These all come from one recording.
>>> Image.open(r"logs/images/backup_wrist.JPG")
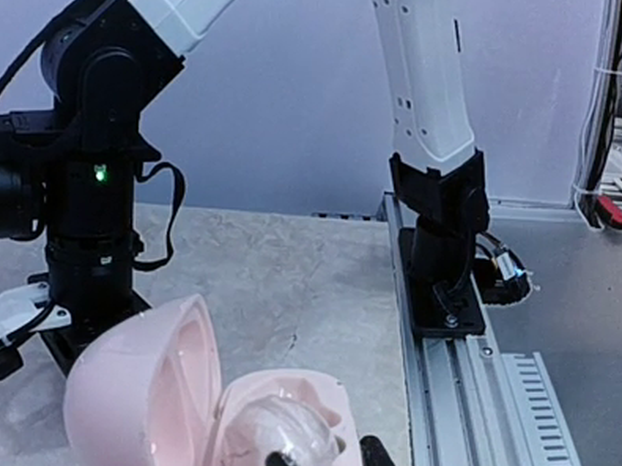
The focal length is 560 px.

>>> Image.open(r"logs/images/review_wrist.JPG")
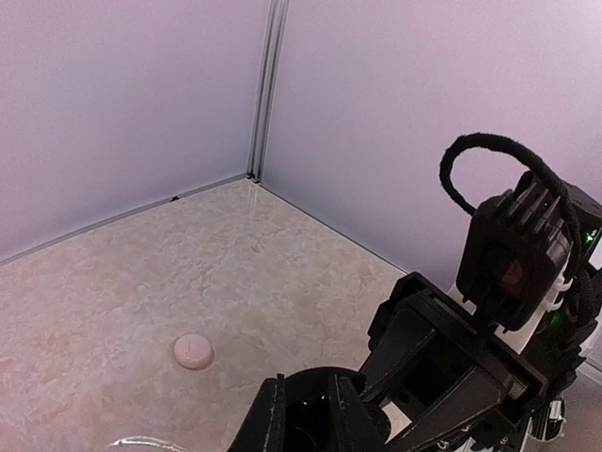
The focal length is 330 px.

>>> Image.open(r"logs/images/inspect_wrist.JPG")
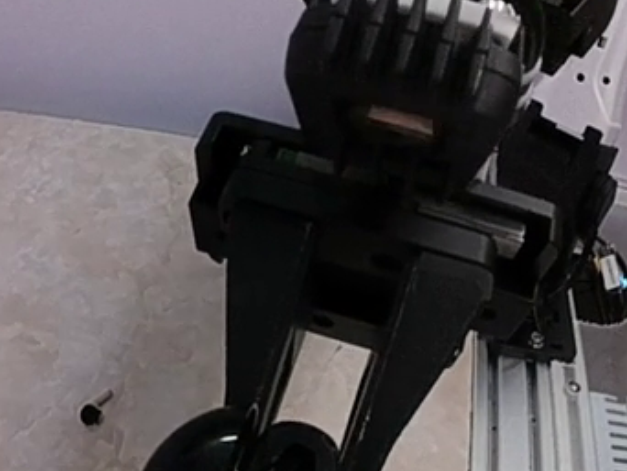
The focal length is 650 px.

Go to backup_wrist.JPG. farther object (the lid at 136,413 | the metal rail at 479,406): The metal rail
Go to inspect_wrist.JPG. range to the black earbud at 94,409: 38.0 centimetres
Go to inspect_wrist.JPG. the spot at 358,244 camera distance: 15.9 centimetres
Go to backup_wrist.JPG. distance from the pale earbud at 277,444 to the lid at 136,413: 1.8 centimetres
